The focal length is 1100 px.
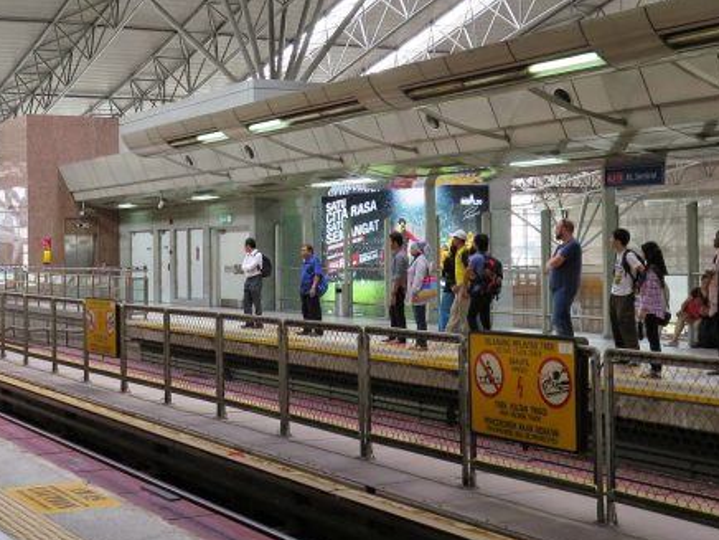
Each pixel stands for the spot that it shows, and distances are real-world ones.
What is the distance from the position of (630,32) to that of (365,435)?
419cm

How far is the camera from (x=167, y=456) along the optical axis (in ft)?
30.1

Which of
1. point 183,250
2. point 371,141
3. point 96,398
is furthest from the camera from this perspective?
point 183,250

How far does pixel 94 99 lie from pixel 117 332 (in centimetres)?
3044

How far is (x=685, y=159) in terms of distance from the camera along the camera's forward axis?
14850 mm

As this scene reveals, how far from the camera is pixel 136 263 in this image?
28.4 metres

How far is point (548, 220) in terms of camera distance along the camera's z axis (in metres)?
18.5

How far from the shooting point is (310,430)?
9.37m

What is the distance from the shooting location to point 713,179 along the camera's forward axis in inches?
587

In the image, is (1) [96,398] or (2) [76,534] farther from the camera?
(1) [96,398]

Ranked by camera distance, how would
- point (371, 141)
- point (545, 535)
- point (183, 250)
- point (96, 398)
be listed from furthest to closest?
point (183, 250) > point (371, 141) > point (96, 398) > point (545, 535)

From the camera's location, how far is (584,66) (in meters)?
10.5

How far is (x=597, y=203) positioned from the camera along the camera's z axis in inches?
727

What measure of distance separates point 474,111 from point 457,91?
262 cm

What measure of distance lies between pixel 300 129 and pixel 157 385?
5.92m

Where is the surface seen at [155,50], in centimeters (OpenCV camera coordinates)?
(-690, -745, 3674)

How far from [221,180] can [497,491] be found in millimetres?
15320

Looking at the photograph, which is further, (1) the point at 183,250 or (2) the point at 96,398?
(1) the point at 183,250

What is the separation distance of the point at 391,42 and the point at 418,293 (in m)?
25.7

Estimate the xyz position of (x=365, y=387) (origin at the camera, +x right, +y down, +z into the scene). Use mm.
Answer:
(33, 853, 8139)

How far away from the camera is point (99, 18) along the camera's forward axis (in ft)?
105

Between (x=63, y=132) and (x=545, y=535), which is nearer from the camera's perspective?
(x=545, y=535)

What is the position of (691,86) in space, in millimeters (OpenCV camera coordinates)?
(3467, -1935, 12072)
